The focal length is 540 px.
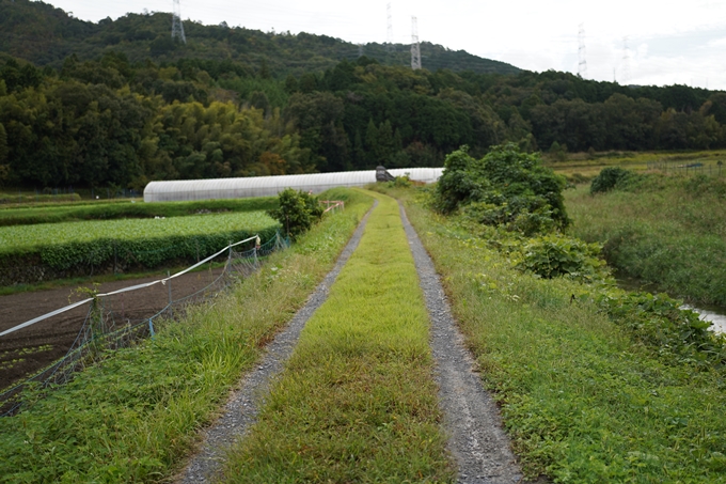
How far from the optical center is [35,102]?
46469 millimetres

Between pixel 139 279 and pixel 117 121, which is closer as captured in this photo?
pixel 139 279

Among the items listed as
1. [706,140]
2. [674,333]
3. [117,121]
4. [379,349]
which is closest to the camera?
[379,349]

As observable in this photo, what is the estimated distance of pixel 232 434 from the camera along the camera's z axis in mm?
4918

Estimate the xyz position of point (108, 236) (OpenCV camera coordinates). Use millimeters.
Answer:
(-9446, -198, 20016)

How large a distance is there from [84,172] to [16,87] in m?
10.6

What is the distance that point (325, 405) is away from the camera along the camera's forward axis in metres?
4.99

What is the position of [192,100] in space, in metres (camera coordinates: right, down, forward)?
(-20.53, -16.99, 65.06)

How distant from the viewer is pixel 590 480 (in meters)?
3.76

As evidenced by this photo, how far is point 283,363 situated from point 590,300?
5680 mm

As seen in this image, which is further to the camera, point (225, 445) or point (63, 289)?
point (63, 289)

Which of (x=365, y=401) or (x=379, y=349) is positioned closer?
(x=365, y=401)

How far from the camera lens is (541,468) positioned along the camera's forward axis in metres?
4.09

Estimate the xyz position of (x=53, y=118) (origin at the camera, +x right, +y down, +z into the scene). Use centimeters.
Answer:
(-2682, -1074, 4681)

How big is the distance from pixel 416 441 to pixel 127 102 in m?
55.0

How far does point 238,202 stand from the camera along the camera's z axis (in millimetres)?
38469

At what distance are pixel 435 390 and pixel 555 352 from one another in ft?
5.52

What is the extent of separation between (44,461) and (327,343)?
319 cm

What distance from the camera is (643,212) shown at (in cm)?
2620

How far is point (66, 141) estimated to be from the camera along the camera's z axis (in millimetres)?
47625

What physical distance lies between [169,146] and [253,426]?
57096 millimetres

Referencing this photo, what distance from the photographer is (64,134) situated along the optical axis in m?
47.7

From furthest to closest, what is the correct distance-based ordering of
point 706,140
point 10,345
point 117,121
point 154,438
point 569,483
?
1. point 706,140
2. point 117,121
3. point 10,345
4. point 154,438
5. point 569,483
